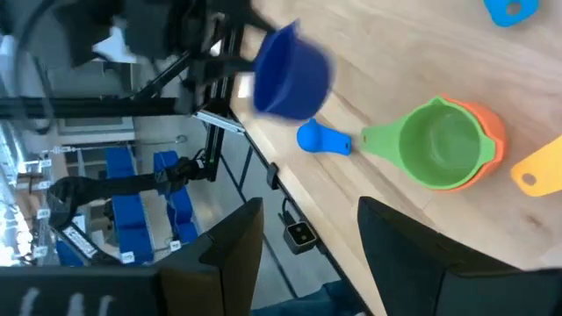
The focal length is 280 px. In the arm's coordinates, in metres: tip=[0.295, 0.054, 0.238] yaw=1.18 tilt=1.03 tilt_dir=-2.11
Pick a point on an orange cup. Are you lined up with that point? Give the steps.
Orange cup: pixel (492, 132)
Where the gripper would land, going straight down: (532, 151)
Gap right in the image ≈ -0.024 m
Gap up in the image ≈ 0.013 m
Image right, in the arm's axes = (cos(yaw), sin(yaw)) = (cos(1.18), sin(1.18)) = (0.381, 0.925)
Image up, in the arm's axes = (-sin(yaw), cos(yaw)) = (-0.925, 0.381)
Move = gap right × image right + gap up × image up = -0.024 × (0.381, 0.925) + 0.013 × (-0.925, 0.381) = (-0.021, -0.017) m
Target = tip + move = (0.295, 0.054) + (-0.021, -0.017) = (0.274, 0.037) m
Distance to move = √((-0.021)² + (-0.017)²) = 0.027 m
Lined up (within 0.02 m)? 0.027 ≥ 0.02, so no
